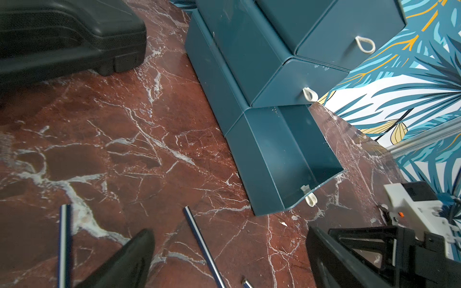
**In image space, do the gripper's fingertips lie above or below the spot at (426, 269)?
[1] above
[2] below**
[1] above

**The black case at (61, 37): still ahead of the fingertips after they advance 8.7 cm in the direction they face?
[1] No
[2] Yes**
[2] Yes

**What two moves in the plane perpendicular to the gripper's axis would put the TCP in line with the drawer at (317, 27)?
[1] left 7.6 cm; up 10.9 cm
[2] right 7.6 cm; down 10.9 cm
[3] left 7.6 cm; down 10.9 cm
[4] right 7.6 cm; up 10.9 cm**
[4] right 7.6 cm; up 10.9 cm

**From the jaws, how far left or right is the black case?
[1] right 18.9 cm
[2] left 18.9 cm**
[2] left 18.9 cm

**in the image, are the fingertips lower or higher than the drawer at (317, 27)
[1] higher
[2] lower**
[2] lower

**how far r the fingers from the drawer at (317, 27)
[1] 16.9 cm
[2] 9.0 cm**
[1] 16.9 cm

